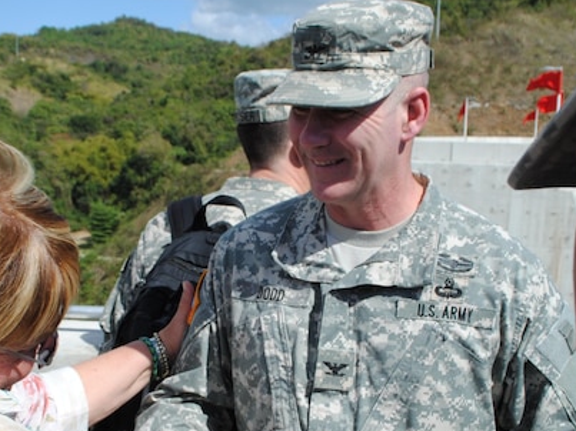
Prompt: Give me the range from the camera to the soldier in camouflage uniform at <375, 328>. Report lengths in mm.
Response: The soldier in camouflage uniform at <375, 328> sits about 1437mm away.

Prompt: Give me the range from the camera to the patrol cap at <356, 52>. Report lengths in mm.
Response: The patrol cap at <356, 52> sits about 1533mm away.

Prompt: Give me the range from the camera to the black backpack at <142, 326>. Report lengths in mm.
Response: The black backpack at <142, 326> sits about 1724mm away.

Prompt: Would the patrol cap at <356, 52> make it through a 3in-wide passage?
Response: nope

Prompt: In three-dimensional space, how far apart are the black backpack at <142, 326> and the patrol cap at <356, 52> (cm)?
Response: They're about 52.9cm apart.

